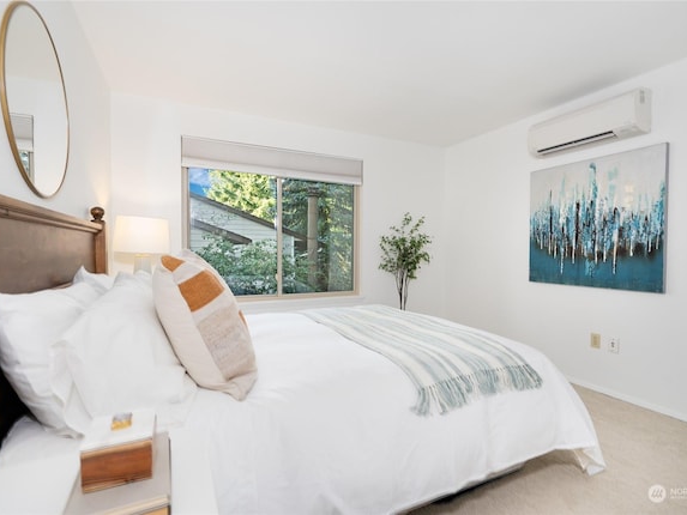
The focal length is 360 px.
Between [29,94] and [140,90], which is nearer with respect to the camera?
[29,94]

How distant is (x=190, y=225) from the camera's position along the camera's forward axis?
340 centimetres

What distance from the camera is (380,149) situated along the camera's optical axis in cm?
409

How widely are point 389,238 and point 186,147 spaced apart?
7.42 ft

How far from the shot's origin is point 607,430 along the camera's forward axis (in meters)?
2.18

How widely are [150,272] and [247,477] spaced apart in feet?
6.71

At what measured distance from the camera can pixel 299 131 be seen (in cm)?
367

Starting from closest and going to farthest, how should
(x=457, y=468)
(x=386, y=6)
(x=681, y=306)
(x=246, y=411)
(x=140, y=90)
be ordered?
(x=246, y=411), (x=457, y=468), (x=386, y=6), (x=681, y=306), (x=140, y=90)

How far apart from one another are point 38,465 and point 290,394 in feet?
2.07

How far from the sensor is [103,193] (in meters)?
2.74

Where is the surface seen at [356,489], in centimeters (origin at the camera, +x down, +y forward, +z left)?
(76, 118, -4)

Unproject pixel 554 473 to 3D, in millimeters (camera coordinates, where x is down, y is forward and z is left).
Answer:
(1059, 1716, -1035)

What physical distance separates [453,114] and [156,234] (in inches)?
110

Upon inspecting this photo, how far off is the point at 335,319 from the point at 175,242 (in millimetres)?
1852

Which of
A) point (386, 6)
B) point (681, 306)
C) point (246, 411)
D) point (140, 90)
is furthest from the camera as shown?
point (140, 90)

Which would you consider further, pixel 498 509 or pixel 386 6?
pixel 386 6

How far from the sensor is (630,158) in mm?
2596

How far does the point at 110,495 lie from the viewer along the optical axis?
598mm

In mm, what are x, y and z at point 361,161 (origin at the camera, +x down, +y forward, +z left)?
(-1080, 3986, -206)

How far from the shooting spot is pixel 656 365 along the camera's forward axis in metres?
2.48

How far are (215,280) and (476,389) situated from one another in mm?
1100

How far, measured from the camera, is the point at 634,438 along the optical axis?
2.07m

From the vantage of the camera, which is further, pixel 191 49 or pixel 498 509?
pixel 191 49
